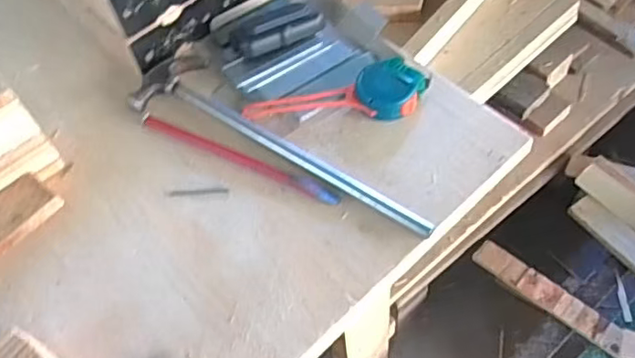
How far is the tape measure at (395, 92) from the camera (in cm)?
63.3
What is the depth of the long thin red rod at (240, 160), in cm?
62.3
